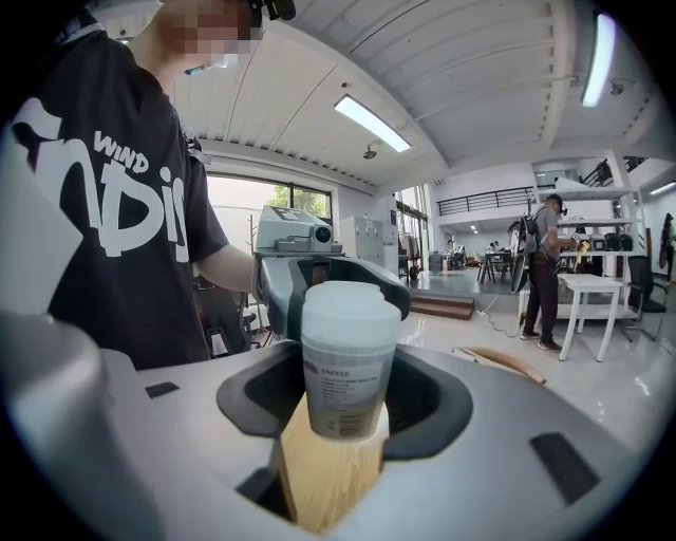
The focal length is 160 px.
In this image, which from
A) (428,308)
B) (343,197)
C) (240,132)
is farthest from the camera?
(343,197)

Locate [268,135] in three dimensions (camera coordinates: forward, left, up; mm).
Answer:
(1795, 1071, 1869)

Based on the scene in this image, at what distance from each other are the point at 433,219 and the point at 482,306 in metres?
3.985

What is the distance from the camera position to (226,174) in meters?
2.119

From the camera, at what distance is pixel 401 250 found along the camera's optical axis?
468.5cm

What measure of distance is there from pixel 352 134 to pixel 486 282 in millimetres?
4212

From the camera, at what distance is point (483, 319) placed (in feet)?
6.421

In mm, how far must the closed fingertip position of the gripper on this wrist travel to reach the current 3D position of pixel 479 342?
2311

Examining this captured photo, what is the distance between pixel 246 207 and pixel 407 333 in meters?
3.277

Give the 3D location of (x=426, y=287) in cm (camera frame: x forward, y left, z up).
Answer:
(352.1, -197.8, -53.9)

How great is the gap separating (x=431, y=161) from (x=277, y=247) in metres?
3.723

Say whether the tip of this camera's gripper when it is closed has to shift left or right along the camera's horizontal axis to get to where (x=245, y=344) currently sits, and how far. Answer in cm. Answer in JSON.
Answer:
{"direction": "left", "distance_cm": 75.3}

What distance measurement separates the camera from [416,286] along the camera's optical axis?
146.49 inches

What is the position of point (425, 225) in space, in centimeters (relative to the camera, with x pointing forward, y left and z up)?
(539.3, -301.7, 146.2)

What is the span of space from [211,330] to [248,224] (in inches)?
82.87

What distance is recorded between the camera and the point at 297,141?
202.4 cm

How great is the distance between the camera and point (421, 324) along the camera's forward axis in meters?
2.235

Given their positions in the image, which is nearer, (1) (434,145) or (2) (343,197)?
(1) (434,145)

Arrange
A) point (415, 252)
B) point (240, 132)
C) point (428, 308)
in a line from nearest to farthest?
1. point (240, 132)
2. point (428, 308)
3. point (415, 252)

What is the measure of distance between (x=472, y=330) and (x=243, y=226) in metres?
3.895

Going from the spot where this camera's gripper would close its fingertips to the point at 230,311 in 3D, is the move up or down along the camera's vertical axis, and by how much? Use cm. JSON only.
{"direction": "down", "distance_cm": 27.7}

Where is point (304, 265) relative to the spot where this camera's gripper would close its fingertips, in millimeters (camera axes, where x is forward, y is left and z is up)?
(41, 29, 53)

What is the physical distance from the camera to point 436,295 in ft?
9.654

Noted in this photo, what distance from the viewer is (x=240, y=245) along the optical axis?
2.402 m

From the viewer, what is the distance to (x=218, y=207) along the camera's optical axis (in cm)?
214.4

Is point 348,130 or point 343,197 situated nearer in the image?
point 348,130

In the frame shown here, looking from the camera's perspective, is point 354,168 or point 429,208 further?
point 429,208
